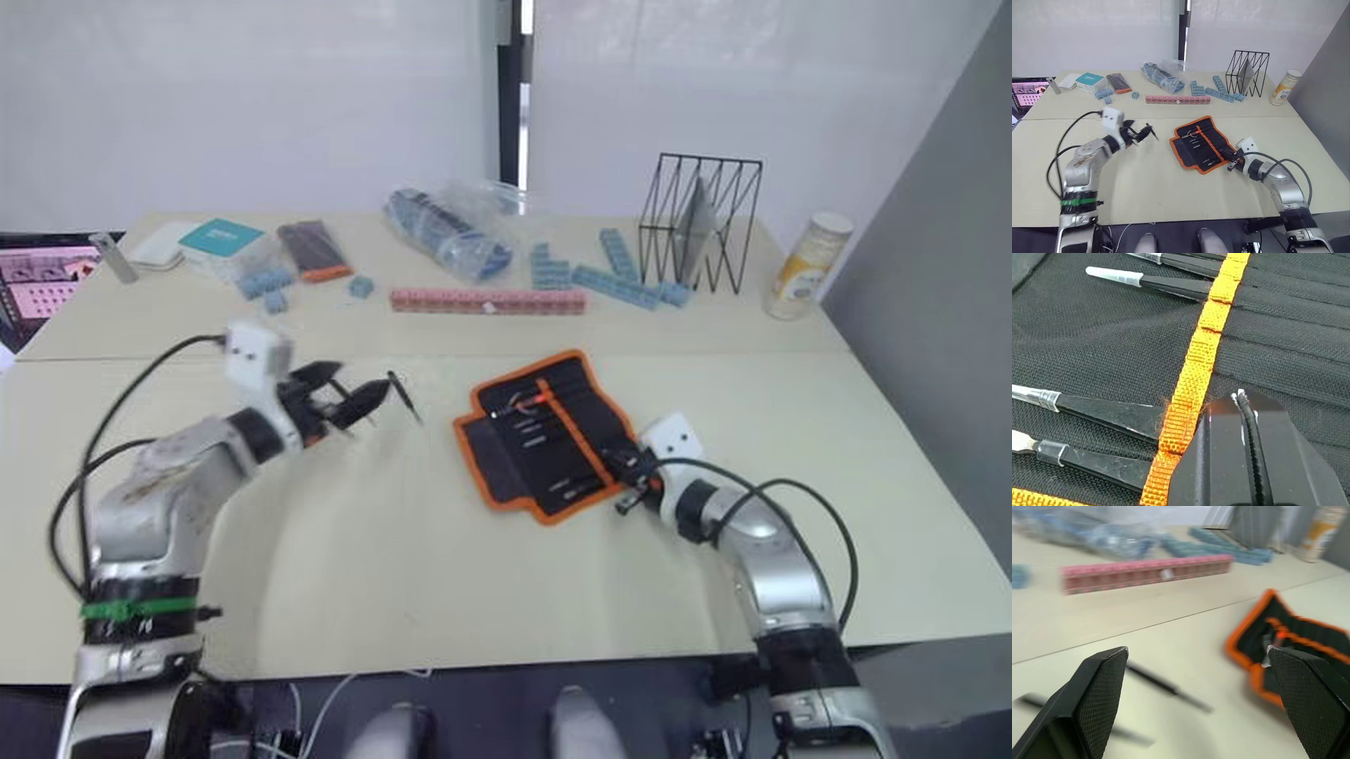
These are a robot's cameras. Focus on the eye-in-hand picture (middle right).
> Camera-to-orange inner strip at <1204, 339> range, in cm? Number only.
12.2
> Depth to point <1303, 345>, please. In cm, please. Number only.
11.8
> Who's farther from the camera here, point <1188, 430> or point <1069, 261>?
point <1069, 261>
> Point <1102, 311> and point <1130, 475>: which of them is farther from the lens?
point <1102, 311>
> Distance of point <1038, 363> from the lens, in cm? Number only.
12.0
